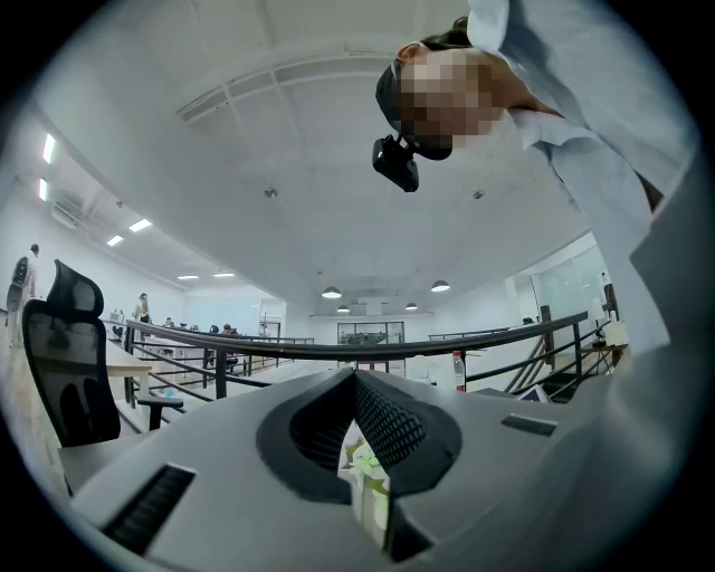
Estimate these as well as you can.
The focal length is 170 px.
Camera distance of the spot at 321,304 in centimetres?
721 centimetres
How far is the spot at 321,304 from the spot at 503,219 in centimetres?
693 centimetres
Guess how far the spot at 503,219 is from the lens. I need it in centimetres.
314 centimetres
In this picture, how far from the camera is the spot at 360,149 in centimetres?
210 centimetres
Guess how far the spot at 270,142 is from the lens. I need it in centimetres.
184 centimetres
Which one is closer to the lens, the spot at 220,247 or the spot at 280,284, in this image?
the spot at 220,247
